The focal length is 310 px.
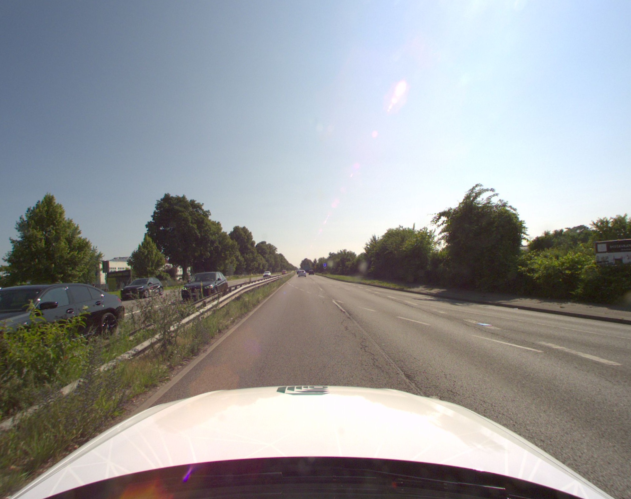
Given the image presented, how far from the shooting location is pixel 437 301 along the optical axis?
52.8 feet

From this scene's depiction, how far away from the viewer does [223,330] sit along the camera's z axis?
7.50m

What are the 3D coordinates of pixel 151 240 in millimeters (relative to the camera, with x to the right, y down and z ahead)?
(-24762, -1321, 45522)

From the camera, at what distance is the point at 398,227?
40.1m

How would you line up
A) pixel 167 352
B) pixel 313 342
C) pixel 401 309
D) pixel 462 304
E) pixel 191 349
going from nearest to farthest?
pixel 167 352, pixel 191 349, pixel 313 342, pixel 401 309, pixel 462 304

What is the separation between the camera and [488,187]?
20.5 meters

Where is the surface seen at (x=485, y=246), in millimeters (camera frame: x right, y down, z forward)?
(10288, -113, 19663)

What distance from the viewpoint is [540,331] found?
8.03m

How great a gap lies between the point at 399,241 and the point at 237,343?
29867 millimetres

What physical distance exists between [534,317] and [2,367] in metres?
13.2

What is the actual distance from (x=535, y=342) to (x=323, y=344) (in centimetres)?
447

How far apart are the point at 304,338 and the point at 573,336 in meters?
6.29

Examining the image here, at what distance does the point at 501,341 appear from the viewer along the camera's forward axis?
22.3 feet

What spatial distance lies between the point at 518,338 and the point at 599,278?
32.4ft

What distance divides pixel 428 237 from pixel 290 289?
15261 mm

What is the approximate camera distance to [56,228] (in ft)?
99.5

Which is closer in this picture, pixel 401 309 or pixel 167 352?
pixel 167 352

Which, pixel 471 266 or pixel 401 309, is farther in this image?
pixel 471 266

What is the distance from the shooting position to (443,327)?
8453 millimetres

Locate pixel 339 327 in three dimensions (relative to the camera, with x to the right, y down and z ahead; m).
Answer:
(0.62, 2.04, 8.11)

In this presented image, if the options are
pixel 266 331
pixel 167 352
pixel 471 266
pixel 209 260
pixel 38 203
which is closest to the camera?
pixel 167 352

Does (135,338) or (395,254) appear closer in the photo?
(135,338)

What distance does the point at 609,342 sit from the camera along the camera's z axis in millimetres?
6877
